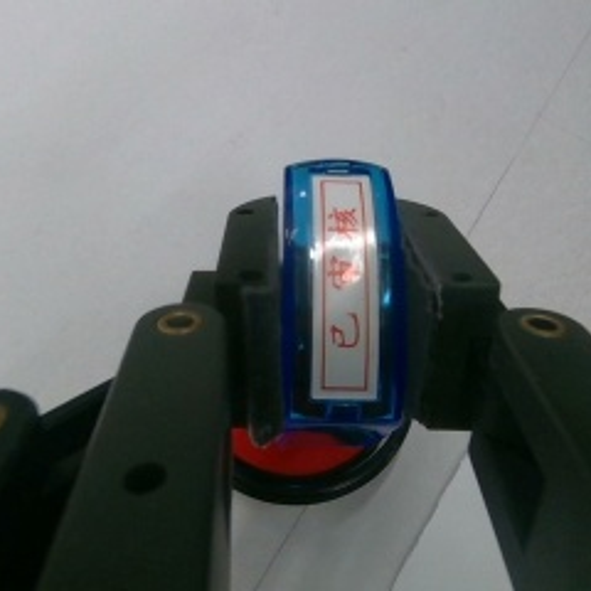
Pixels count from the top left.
Ignore everything else; how wide is the white label?
Answer: roughly 0.01 m
